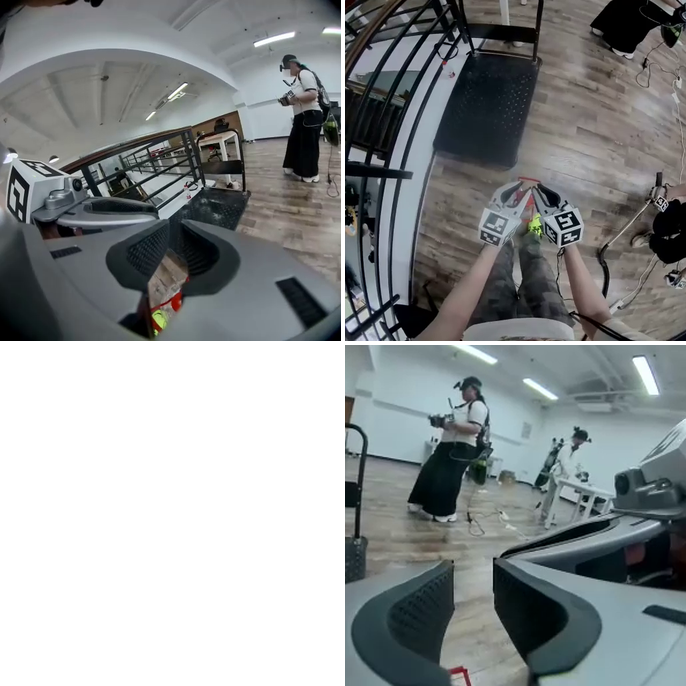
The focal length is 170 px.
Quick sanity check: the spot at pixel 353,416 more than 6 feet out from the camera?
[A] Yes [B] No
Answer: [A]
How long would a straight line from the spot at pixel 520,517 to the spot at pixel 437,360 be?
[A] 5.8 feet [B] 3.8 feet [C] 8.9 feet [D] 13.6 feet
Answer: [D]
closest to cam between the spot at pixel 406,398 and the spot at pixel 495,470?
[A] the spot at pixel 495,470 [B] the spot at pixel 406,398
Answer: [B]
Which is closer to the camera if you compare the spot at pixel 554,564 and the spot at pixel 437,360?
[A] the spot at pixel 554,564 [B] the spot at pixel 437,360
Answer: [A]
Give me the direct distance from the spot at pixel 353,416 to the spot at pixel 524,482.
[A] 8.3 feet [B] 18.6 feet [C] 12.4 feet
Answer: [B]
